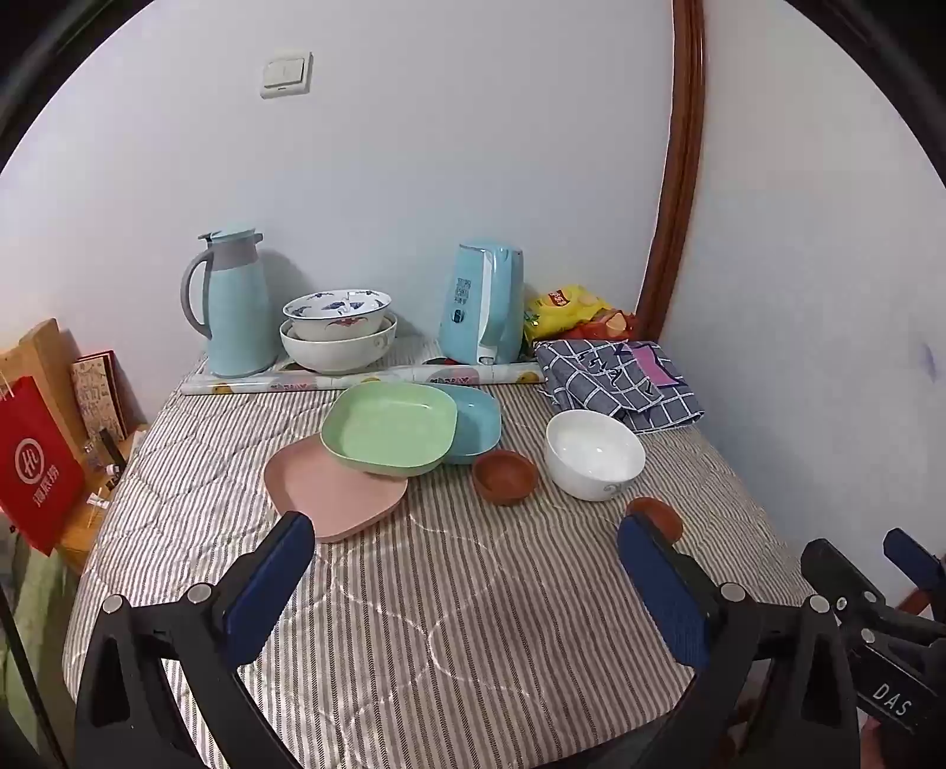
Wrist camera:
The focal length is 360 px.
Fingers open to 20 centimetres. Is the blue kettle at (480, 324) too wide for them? no
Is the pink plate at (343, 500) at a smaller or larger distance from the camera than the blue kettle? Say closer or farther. closer
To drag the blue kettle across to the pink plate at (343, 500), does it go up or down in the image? down
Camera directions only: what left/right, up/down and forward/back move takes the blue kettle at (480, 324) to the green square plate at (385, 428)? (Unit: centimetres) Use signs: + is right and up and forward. -11.6, -15.6, -14.4
